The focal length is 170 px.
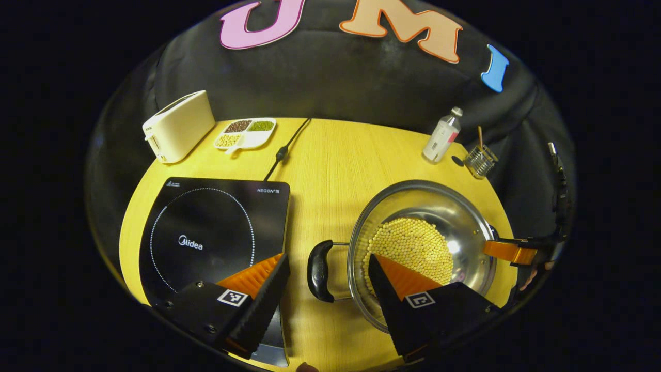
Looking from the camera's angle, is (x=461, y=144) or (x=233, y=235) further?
(x=461, y=144)

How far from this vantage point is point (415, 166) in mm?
369

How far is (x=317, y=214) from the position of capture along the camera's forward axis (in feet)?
0.859

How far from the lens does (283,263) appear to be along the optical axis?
13.5 cm

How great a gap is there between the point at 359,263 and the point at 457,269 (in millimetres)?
189

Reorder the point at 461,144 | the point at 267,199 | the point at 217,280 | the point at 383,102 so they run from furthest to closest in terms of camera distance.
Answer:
1. the point at 461,144
2. the point at 383,102
3. the point at 267,199
4. the point at 217,280

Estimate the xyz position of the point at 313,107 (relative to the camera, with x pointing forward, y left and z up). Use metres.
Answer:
(0.435, 0.053, 0.277)

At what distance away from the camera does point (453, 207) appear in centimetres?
22.0

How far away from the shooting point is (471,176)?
377 millimetres

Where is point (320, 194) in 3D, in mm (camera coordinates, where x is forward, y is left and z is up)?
(289, 18, -10)

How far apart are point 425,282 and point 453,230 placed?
0.648ft

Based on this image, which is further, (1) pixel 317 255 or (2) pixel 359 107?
(2) pixel 359 107

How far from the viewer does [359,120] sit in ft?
1.545

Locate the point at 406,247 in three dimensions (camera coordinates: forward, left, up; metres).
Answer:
(0.216, -0.114, -0.099)

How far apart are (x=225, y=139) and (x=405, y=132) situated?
0.538 m

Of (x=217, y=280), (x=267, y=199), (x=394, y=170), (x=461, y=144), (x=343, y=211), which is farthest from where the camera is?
(x=461, y=144)

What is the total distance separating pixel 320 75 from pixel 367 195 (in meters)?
0.372

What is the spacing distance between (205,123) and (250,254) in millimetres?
443

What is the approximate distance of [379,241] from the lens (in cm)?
21.9

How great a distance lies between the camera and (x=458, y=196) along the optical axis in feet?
0.697

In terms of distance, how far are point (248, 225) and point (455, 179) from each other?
0.487 metres

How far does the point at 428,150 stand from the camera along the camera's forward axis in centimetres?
36.9

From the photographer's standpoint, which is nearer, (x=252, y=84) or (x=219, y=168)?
(x=219, y=168)
